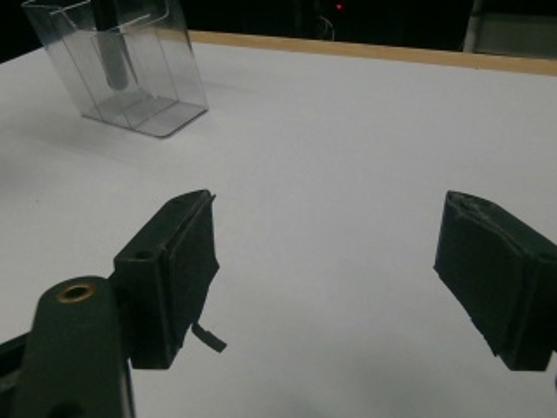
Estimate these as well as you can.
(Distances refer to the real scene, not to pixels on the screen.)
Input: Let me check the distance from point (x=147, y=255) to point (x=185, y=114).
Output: 281 mm
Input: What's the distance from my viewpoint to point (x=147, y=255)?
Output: 72 mm
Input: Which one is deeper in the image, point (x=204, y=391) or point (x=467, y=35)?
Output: point (x=467, y=35)
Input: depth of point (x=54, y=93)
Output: 434 mm
